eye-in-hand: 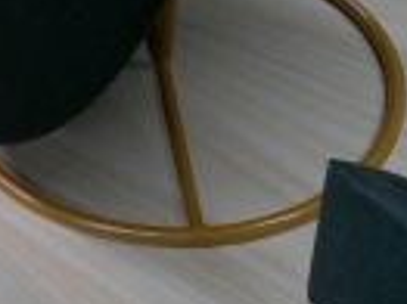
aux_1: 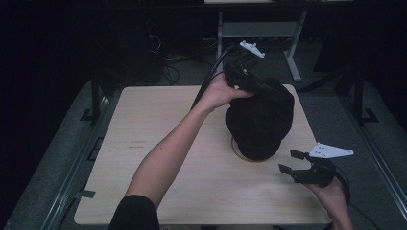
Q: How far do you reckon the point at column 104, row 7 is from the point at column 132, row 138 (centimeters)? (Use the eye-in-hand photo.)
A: 11.1 cm
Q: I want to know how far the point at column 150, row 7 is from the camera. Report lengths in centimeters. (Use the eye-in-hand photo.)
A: 11.6 cm
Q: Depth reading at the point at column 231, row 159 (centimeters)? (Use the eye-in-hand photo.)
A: 22.8 cm
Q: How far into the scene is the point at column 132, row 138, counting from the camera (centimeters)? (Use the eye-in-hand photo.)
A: 22.9 cm
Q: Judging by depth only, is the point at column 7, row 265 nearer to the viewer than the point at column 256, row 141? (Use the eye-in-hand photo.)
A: yes
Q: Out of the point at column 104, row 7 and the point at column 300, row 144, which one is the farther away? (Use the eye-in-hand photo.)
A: the point at column 300, row 144
